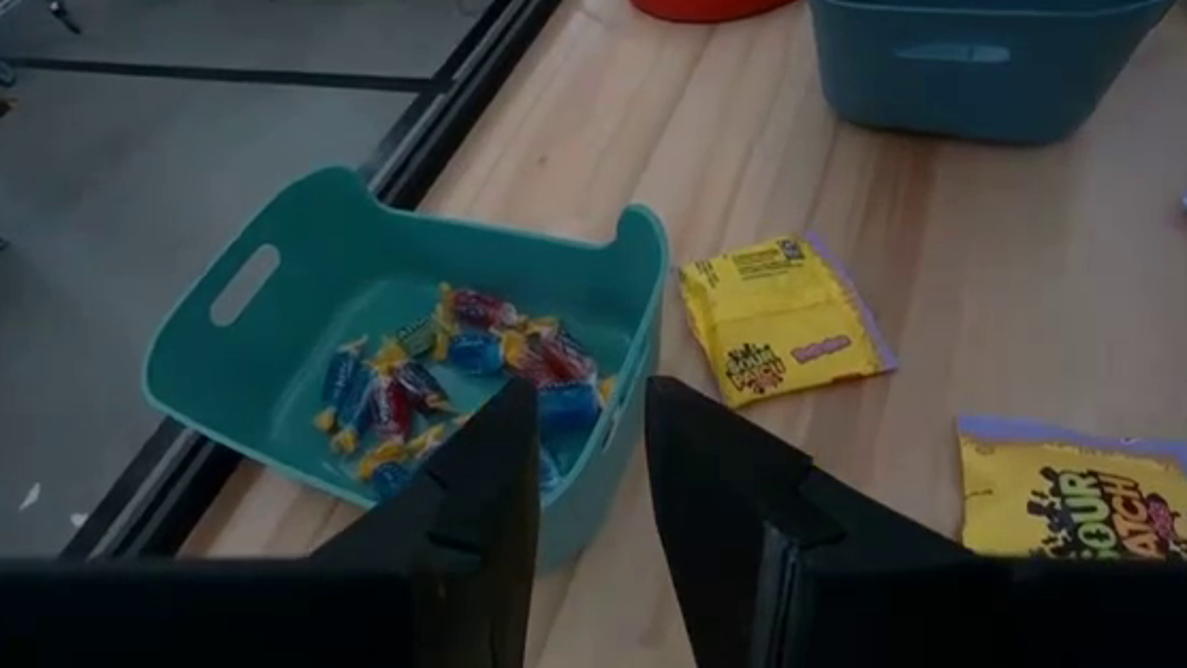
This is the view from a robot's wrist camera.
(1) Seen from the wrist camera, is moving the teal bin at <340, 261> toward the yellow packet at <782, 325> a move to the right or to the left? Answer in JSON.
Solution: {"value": "right"}
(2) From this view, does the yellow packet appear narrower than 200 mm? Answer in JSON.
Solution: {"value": true}
